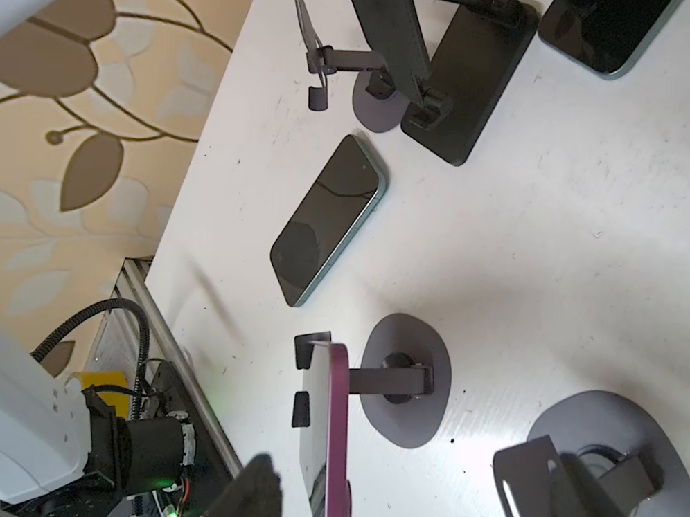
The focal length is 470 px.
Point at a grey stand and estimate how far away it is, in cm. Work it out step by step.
Pixel: (400, 379)
Endpoints: (377, 431), (432, 328)
Size in the image = √((432 − 377)² + (431 − 328)²) = 117 px
True size ≈ 8.4 cm
Depth = focal length × true size / size in the image = 470 × 8.4 / 117 = 33.7 cm
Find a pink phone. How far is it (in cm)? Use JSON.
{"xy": [322, 423], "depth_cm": 19.2}
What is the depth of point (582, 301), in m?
0.27
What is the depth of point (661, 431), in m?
0.23
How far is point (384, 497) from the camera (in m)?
0.33
